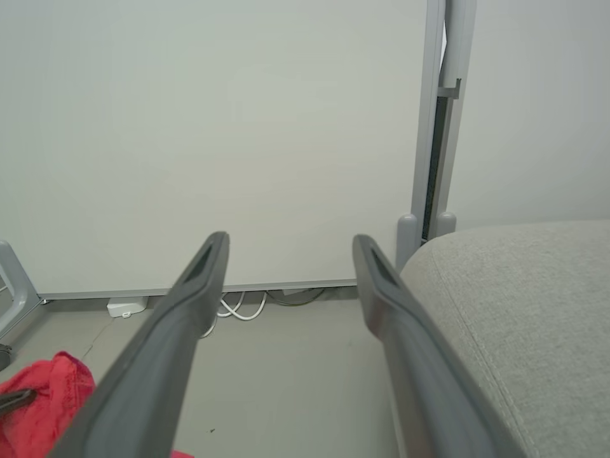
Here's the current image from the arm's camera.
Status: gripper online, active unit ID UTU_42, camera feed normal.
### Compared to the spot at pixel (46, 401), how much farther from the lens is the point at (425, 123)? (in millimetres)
380 millimeters

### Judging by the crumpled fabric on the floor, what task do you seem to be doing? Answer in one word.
Tidying

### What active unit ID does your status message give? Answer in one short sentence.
The active unit ID is UTU_42.

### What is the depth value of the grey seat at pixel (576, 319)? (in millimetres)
238 millimeters

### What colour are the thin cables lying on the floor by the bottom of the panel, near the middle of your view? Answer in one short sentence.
Most of the cables are white.

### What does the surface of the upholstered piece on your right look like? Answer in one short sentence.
It has a finely speckled, woven fabric texture.

